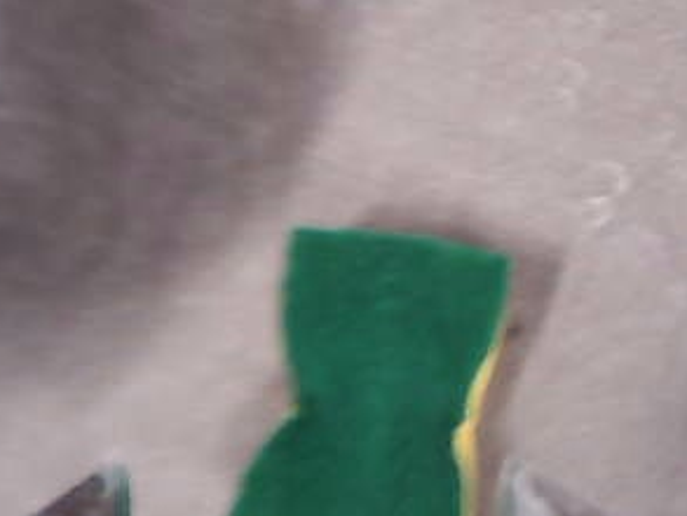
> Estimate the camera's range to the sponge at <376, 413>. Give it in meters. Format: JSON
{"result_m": 0.292}
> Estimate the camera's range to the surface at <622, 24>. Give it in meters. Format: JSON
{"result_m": 0.351}
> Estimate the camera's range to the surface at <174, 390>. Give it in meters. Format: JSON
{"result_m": 0.343}
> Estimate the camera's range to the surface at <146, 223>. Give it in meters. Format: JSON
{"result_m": 0.364}
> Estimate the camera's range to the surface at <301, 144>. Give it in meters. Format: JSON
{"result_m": 0.362}
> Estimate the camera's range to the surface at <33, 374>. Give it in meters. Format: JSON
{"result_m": 0.355}
